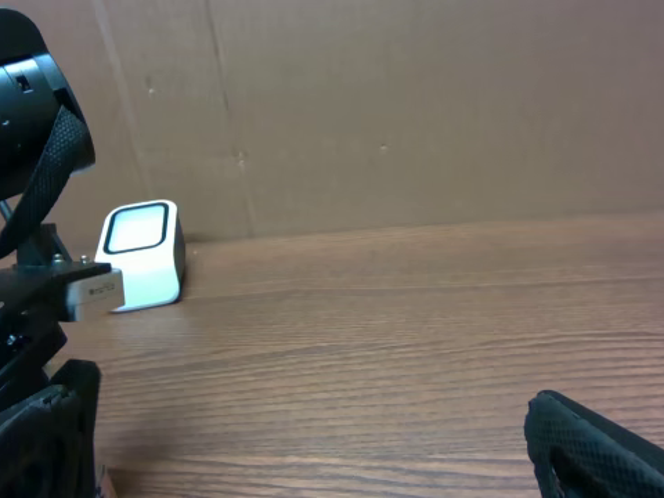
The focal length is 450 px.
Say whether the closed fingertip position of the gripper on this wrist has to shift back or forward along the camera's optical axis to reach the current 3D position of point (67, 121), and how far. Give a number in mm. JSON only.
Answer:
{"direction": "forward", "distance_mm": 79}

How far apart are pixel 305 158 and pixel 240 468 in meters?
0.40

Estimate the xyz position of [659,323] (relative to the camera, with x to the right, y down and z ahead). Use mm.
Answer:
(280, 64, 394)

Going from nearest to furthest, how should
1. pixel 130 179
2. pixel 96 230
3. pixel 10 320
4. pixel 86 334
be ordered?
1. pixel 10 320
2. pixel 86 334
3. pixel 130 179
4. pixel 96 230

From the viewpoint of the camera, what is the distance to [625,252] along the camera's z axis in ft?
1.66

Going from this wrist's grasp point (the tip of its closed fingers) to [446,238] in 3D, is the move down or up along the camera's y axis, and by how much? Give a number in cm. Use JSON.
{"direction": "up", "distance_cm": 4.8}

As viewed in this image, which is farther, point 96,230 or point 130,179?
point 96,230

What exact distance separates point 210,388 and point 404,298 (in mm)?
211

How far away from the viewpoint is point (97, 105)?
58.4 centimetres

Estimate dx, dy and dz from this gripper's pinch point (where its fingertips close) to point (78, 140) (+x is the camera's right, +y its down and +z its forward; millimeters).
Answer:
(-99, -79, 83)

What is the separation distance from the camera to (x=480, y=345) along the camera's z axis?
0.39 metres

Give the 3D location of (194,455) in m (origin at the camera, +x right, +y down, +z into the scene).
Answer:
(-0.098, 0.147, 0.314)

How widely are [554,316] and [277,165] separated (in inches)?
14.85

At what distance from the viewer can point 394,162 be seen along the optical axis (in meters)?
0.59

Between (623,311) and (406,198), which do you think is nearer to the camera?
(623,311)

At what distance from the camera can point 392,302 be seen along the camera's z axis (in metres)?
0.46

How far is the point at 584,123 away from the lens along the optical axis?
1.816ft

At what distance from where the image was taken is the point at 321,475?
0.29 meters

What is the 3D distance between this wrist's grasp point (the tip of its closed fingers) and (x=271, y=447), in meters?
0.25

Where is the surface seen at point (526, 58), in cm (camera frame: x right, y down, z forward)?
(22.5, -22.1, 52.6)

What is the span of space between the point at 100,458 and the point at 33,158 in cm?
24.4

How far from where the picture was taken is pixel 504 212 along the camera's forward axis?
0.61 m

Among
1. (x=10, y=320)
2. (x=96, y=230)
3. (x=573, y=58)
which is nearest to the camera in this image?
(x=10, y=320)

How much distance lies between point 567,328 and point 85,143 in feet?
1.30

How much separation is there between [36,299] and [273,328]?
0.819ft

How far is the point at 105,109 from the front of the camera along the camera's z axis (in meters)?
0.59
